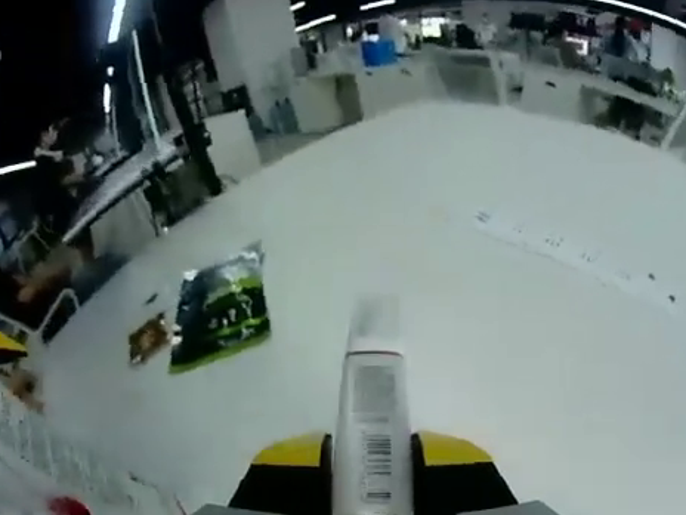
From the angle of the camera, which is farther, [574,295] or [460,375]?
[574,295]

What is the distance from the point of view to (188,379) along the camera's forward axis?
249 millimetres

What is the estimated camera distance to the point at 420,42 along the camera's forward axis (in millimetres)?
3741

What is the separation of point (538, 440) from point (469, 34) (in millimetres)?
5048

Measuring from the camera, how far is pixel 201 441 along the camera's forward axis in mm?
196

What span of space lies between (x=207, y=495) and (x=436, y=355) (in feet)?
0.654

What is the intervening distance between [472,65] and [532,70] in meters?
0.665

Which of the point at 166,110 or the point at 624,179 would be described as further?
the point at 166,110

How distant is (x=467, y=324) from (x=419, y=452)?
156 millimetres

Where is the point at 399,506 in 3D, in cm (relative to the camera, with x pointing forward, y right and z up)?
(7.1, 1.5, -7.4)

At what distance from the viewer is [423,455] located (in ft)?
0.267

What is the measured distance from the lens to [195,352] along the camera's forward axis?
0.271 metres

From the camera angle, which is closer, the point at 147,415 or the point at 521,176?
the point at 147,415

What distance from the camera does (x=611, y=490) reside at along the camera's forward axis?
9.1 cm

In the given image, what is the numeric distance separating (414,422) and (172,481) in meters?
0.194

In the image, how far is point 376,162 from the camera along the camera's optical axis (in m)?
0.523

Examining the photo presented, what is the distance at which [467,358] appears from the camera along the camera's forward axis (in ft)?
0.660

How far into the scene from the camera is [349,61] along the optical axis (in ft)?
8.863

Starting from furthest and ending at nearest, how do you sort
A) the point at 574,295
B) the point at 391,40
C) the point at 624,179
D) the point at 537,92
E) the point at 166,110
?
the point at 166,110
the point at 391,40
the point at 537,92
the point at 624,179
the point at 574,295

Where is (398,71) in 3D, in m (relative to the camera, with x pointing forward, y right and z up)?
(2.177, 0.397, 1.507)

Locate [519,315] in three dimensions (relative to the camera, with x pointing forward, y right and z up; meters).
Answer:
(0.216, 0.139, -0.043)

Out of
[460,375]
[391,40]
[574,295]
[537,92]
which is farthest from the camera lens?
[391,40]

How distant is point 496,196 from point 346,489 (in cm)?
37.5
